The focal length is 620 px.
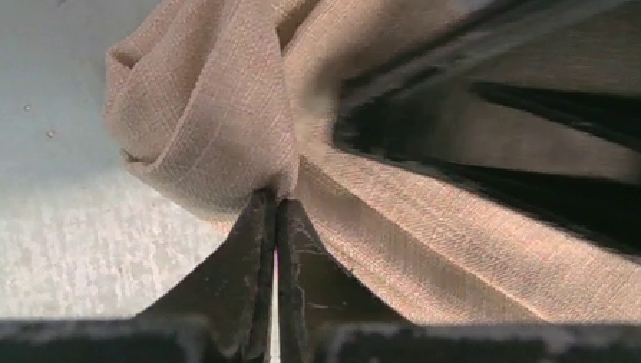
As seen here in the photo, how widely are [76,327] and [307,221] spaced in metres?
0.094

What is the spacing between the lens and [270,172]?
138 millimetres

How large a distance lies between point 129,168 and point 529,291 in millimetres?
133

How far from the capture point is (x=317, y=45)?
14.4cm

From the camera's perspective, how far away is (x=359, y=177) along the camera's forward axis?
0.167 metres

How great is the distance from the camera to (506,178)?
0.476 ft

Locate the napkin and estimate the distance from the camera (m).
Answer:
(248, 81), 0.128 m

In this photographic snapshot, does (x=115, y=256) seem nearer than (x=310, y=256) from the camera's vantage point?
No

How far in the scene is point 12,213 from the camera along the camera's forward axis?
150 millimetres

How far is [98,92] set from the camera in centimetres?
14.8

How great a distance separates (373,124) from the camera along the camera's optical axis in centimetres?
14.4

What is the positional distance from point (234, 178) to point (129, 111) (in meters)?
0.028

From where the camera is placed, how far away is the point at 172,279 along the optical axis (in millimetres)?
176

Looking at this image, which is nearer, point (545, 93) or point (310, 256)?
point (310, 256)

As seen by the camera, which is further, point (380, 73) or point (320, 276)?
point (380, 73)

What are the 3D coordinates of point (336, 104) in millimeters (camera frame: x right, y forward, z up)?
(4, 147, 19)

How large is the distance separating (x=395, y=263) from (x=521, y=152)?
54mm

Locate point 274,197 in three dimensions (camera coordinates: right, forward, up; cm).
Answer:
(-1.1, 14.1, -0.3)
